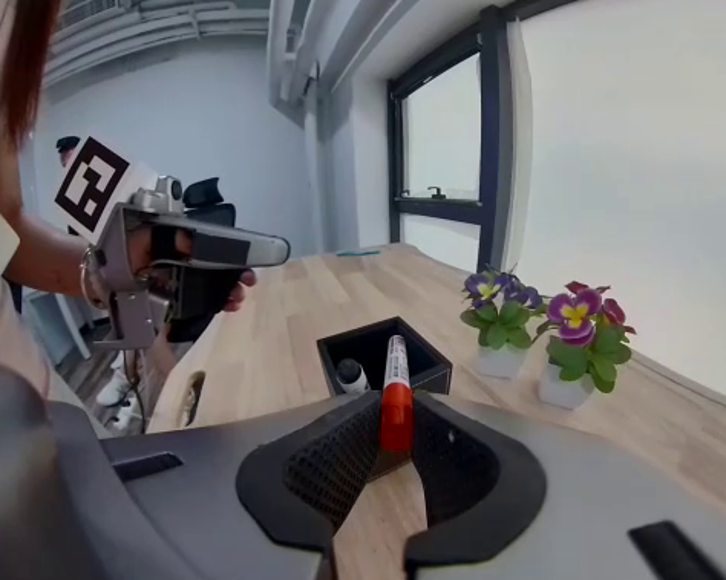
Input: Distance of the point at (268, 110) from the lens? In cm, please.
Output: Estimated at 187.3 centimeters.
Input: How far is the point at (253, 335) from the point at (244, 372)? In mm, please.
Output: Approximately 107 millimeters.
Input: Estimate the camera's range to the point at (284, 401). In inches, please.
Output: 11.3 inches, roughly.
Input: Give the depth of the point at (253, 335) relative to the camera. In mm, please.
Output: It's 437 millimeters away.
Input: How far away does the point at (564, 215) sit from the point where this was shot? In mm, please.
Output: It's roughly 589 millimeters from the lens.
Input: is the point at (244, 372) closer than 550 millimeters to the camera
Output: Yes.
